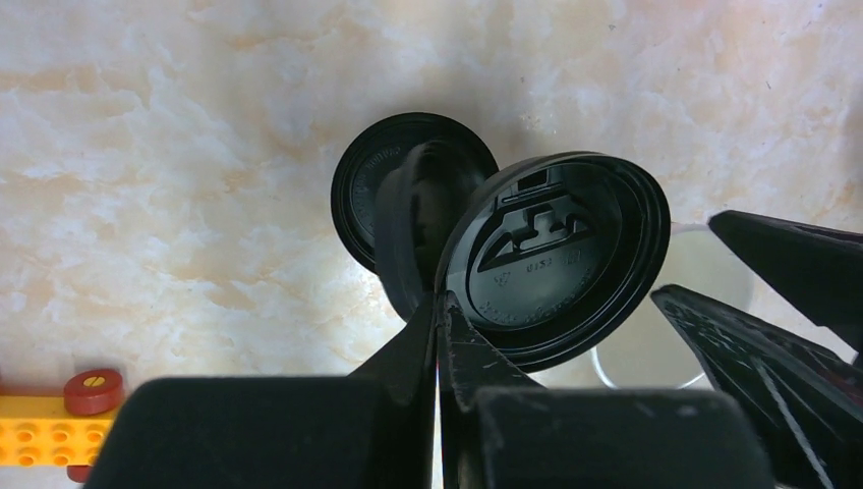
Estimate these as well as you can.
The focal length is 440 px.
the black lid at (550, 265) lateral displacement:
right: 43 millimeters
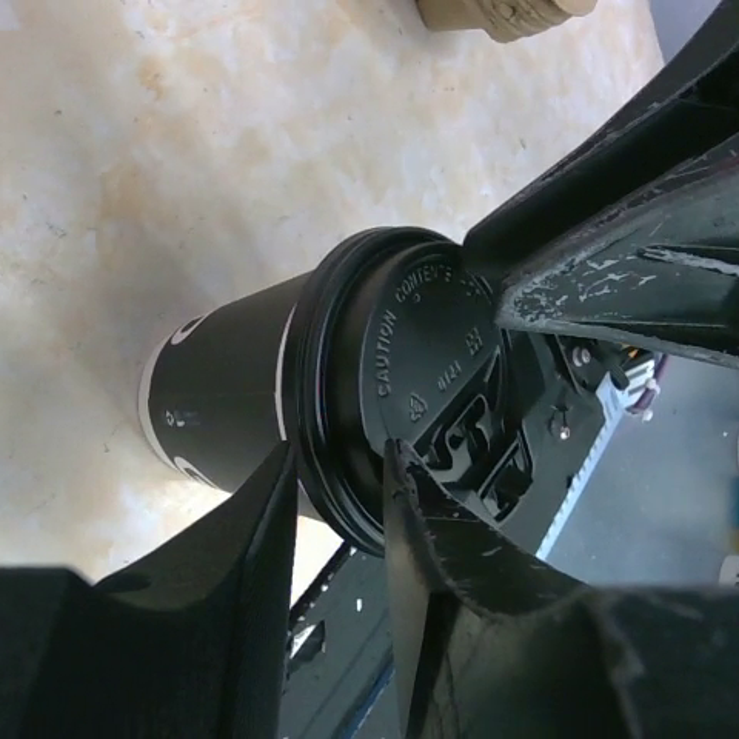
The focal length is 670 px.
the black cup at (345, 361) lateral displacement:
right: 1 millimeter
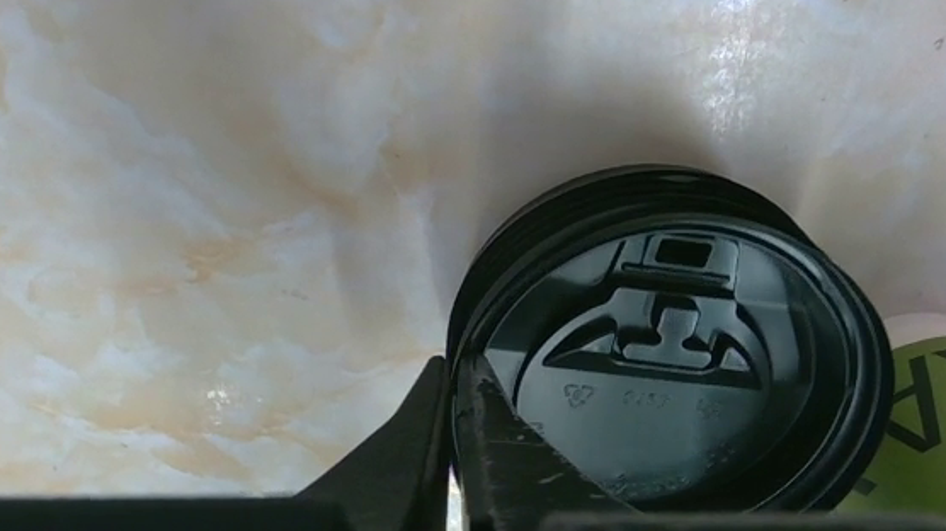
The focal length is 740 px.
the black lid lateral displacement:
right: 50 millimeters
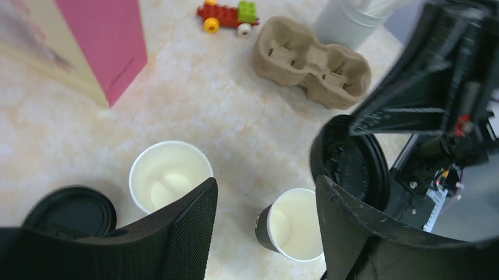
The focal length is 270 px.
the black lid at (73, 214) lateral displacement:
left: 235 millimeters
